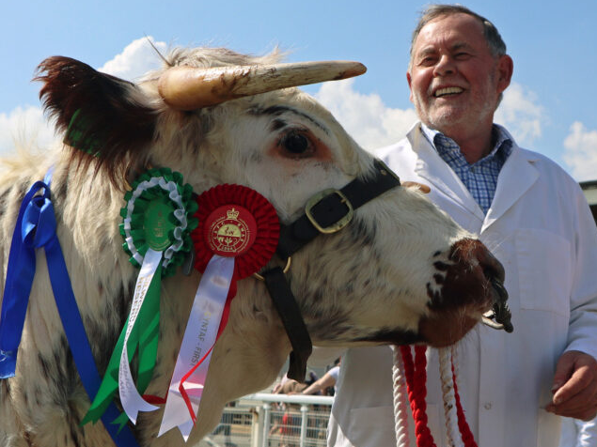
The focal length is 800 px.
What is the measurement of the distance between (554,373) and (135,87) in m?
1.99

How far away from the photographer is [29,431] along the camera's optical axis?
6.58 feet

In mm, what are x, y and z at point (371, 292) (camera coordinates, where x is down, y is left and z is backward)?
(202, -213, -2377)

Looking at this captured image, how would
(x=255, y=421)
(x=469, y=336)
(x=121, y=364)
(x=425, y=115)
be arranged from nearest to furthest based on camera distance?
(x=121, y=364), (x=469, y=336), (x=425, y=115), (x=255, y=421)

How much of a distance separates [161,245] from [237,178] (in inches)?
12.4

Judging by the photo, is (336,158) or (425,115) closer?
(336,158)

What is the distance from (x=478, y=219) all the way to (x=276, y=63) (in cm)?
126

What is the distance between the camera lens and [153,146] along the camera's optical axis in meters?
2.32

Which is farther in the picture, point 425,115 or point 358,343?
point 425,115

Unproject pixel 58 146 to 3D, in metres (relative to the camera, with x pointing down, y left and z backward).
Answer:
(-0.24, 0.75, -2.46)

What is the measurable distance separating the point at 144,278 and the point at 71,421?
414 mm

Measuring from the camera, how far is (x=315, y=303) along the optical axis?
2358 mm

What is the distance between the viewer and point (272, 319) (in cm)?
235

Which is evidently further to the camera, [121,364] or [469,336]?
[469,336]

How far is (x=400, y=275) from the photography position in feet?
7.81

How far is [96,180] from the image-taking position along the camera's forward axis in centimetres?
231

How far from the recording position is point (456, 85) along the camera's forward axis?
12.0 feet

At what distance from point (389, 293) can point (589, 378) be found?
1067mm

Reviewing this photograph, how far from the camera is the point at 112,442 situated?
211cm

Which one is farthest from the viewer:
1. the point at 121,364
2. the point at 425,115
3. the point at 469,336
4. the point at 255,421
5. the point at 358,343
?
the point at 255,421

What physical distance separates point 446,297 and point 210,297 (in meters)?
0.69

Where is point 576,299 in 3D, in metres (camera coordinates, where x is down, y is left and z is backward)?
(0.32, -1.18, -3.51)

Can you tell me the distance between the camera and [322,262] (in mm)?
2355
